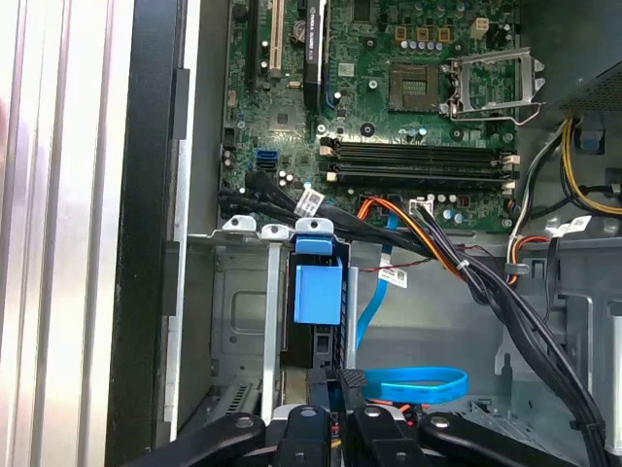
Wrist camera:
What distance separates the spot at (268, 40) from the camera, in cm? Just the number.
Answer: 32.0
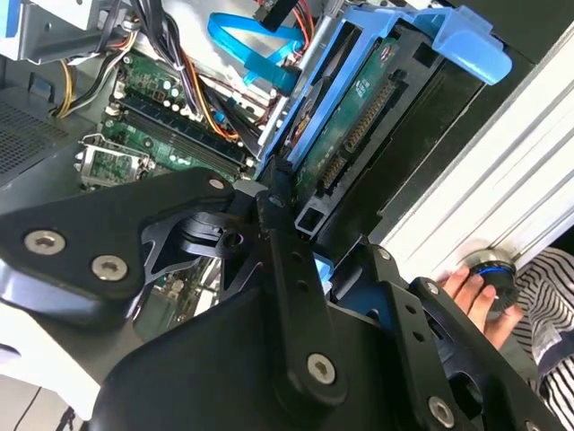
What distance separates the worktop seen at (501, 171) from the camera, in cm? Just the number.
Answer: 39.6
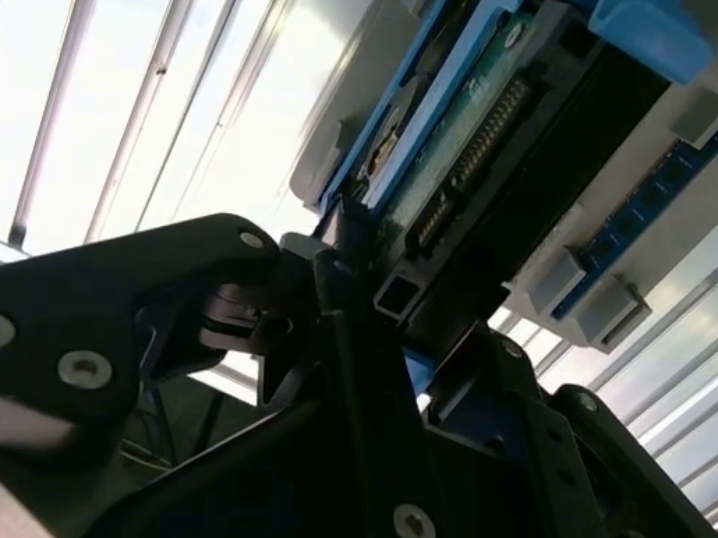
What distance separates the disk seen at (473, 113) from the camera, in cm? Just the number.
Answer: 11.5
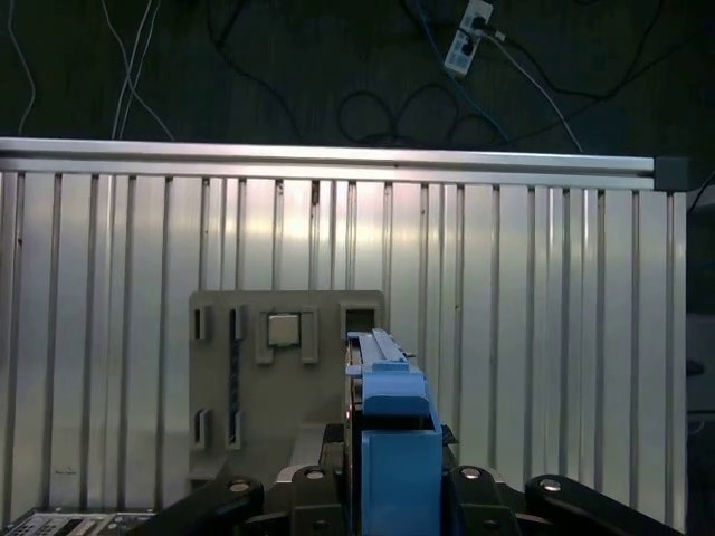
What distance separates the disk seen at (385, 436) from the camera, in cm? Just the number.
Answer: 11.6
